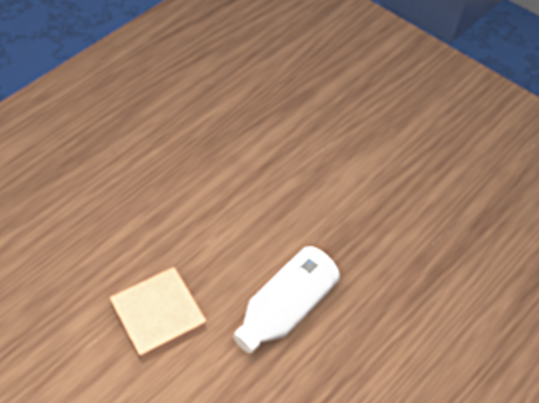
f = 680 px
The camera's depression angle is 55 degrees.
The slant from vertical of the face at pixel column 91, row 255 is 90 degrees.
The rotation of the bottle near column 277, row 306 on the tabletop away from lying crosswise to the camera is 49 degrees.
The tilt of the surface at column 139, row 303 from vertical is 90 degrees.
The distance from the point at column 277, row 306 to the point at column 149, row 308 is 6 in.
